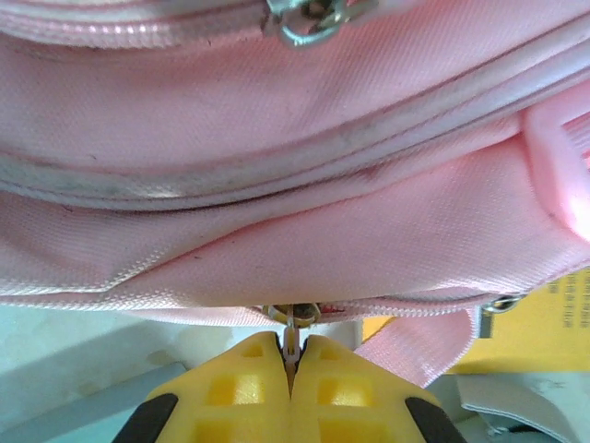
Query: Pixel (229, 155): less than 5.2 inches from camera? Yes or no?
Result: Yes
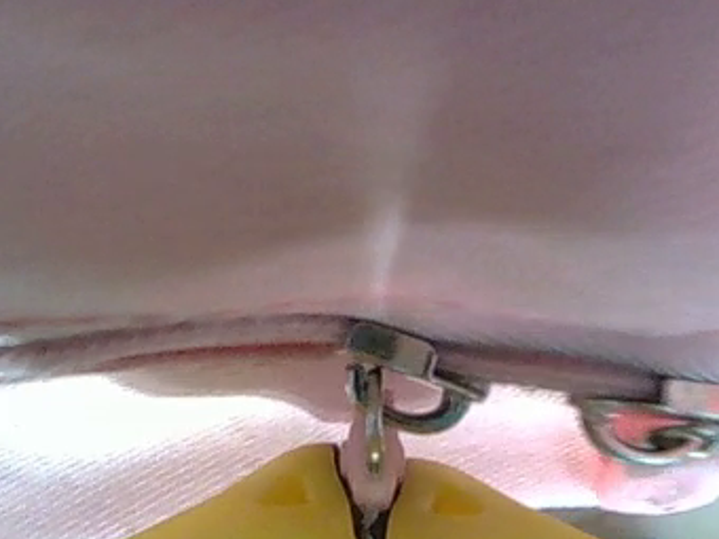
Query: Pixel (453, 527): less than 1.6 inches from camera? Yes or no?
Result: No
